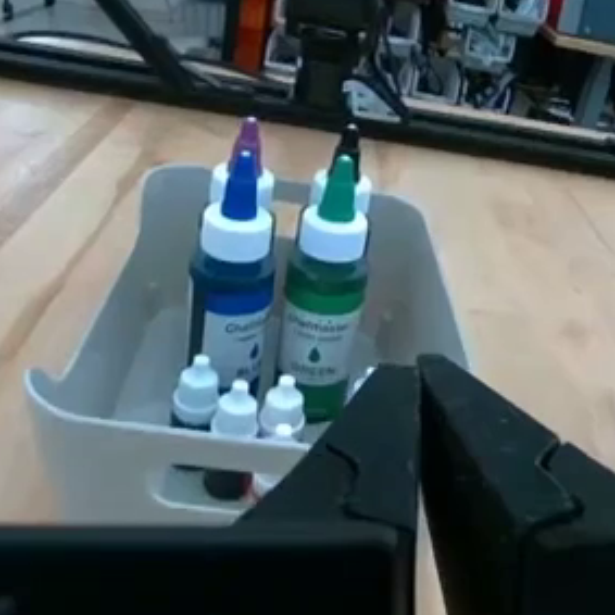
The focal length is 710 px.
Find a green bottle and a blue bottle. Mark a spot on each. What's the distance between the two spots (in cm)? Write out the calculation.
Green bottle: at (327, 290), depth ~ 28.9 cm
Blue bottle: at (235, 279), depth ~ 27.8 cm
Gap in the image plane ~ 3.6 cm
Depth gap = 28.9 - 27.8 = 1.1 cm
Total distance = sqrt(gap in the image plane**2 + depth gap**2) = sqrt(3.6**2 + 1.1**2) = 3.8 cm
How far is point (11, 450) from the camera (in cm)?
28.0
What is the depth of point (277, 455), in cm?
19.2
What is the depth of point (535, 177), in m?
0.70
